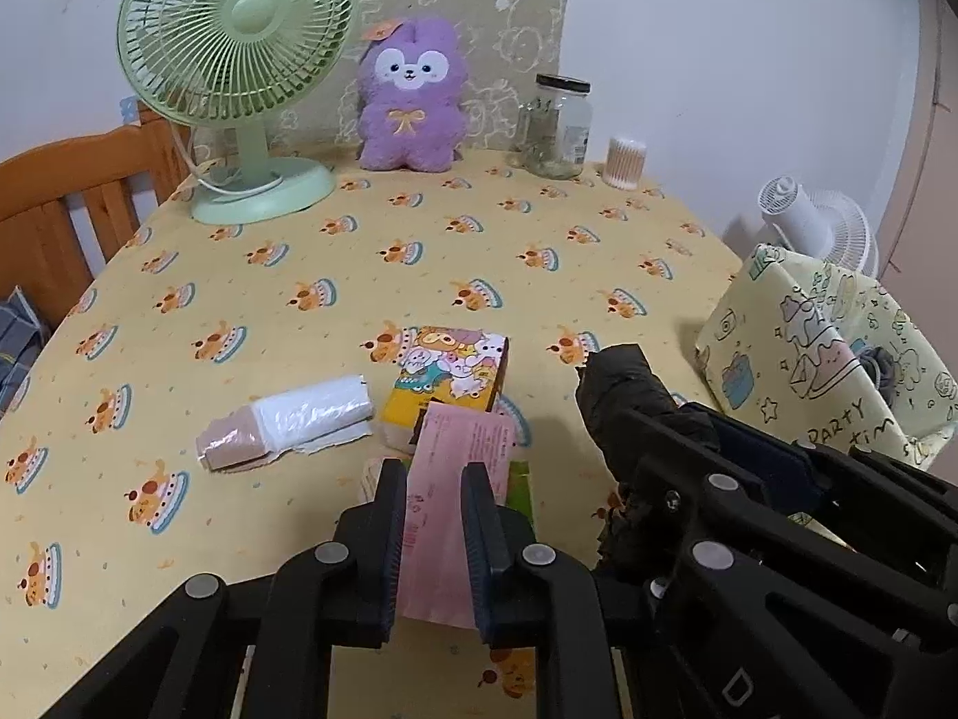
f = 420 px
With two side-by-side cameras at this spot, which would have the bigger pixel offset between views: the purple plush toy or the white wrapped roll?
The white wrapped roll.

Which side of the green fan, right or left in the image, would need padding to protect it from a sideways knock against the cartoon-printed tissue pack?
Right.

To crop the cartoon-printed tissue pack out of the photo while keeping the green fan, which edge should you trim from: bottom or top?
Bottom.

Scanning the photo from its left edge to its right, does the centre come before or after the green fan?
After.

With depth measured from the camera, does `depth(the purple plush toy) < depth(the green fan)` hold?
No.

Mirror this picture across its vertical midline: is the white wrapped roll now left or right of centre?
Right.

